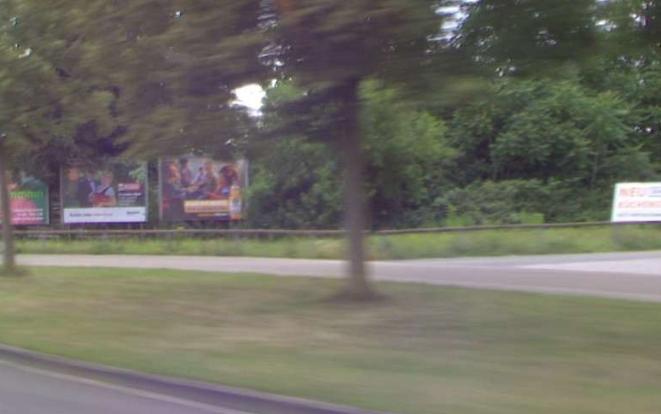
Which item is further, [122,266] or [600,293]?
[122,266]

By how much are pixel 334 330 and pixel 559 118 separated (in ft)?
105

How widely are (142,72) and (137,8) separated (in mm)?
940

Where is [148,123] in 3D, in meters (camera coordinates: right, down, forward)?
(-3.18, -1.39, 14.35)

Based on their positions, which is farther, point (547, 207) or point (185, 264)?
point (547, 207)

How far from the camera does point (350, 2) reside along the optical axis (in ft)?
29.5

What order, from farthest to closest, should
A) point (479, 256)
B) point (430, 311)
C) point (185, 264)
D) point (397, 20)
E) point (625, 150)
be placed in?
point (625, 150) > point (479, 256) > point (185, 264) > point (430, 311) > point (397, 20)

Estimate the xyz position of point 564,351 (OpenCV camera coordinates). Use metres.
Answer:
(2.52, 1.51, 9.40)

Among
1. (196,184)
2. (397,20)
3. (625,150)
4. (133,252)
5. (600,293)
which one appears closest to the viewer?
(397,20)

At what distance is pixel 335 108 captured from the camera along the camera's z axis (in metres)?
13.2

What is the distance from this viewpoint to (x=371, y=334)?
35.1ft

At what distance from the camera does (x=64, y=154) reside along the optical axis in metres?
34.5

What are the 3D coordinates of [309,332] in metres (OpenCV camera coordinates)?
(-0.28, 1.49, 10.40)

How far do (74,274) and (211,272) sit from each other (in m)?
3.06

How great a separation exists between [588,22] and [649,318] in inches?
162

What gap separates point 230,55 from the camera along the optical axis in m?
9.05

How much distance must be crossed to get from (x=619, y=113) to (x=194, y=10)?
29582mm

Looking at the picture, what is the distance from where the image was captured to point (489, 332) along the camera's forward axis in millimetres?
10704

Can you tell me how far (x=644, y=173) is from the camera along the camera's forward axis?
37.4 m

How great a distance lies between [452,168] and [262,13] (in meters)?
28.5

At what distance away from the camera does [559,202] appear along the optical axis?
36.5 metres

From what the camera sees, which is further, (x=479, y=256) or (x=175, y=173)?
(x=175, y=173)

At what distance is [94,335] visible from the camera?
9.29 meters
